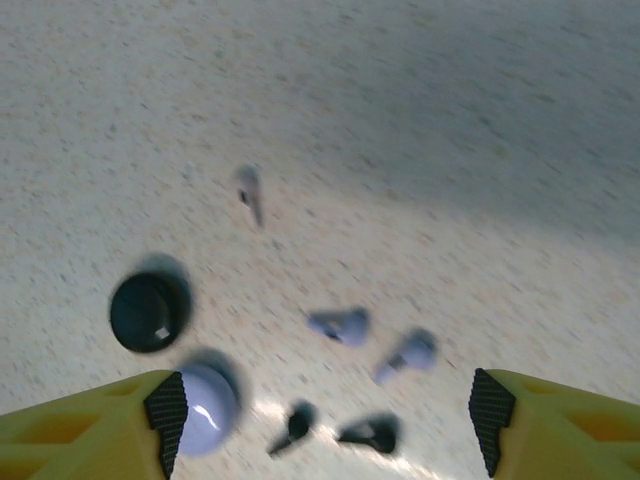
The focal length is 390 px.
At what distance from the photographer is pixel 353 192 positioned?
206 millimetres

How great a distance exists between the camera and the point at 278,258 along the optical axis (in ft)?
0.713

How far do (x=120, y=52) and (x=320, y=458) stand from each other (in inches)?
10.79

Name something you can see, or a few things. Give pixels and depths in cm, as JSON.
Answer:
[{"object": "black case", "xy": [151, 313], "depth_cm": 21.7}, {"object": "closed lavender case", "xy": [205, 408], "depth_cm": 20.9}]

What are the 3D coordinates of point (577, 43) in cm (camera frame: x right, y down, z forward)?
(11.7, -9.2, 17.7)

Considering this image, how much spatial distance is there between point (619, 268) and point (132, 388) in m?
0.196

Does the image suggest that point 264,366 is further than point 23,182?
No

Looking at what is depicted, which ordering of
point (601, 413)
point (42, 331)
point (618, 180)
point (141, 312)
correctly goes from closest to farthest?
point (601, 413), point (618, 180), point (141, 312), point (42, 331)

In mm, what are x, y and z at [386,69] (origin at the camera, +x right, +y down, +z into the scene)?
(34, -90, 202)

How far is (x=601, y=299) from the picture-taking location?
0.571 ft

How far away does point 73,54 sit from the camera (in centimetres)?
26.0

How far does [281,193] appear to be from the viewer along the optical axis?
0.713 ft

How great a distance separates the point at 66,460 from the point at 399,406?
0.170 metres

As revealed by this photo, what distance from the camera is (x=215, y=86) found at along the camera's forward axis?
0.229 meters

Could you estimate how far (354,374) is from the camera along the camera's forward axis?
0.205 metres

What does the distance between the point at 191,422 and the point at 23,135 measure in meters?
0.230

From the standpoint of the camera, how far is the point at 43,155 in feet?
0.875

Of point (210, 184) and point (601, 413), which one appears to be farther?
point (210, 184)
